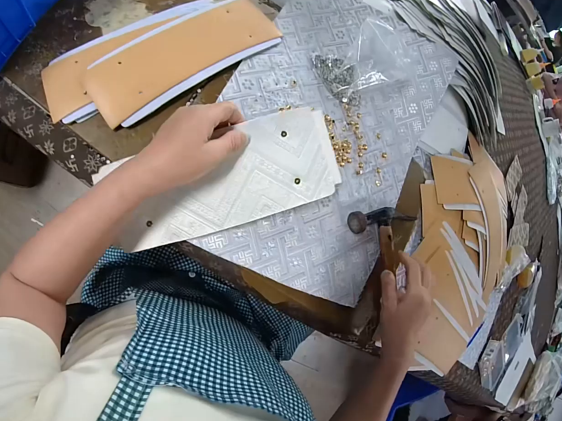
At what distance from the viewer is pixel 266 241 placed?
35.9cm

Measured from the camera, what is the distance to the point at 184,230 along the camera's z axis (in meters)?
0.313

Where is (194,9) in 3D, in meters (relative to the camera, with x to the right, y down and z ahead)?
(-0.113, -0.305, 0.328)

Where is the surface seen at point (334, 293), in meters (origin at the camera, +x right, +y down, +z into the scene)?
(0.081, 0.120, 0.392)

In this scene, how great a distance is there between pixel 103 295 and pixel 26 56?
16.27 inches

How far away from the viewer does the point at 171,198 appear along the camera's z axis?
0.307 metres

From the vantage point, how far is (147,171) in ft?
0.743

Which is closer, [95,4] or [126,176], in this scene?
[126,176]

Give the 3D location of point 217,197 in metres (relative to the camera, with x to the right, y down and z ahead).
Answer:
(-0.073, -0.016, 0.319)

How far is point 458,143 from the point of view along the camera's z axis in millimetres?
522

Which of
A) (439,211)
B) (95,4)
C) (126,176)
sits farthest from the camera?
(439,211)

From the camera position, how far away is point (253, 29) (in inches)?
14.12

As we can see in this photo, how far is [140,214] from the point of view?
0.299 m

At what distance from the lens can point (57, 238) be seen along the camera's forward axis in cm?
19.5

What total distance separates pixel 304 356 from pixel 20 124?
1.344 metres

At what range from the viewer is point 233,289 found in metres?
0.510

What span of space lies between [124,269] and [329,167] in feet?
1.124

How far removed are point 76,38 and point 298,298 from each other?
20.03 inches

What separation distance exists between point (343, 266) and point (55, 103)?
1.522 ft

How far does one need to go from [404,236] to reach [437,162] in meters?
0.174

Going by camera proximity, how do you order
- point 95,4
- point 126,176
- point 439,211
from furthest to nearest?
1. point 439,211
2. point 95,4
3. point 126,176

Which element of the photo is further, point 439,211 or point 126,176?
point 439,211
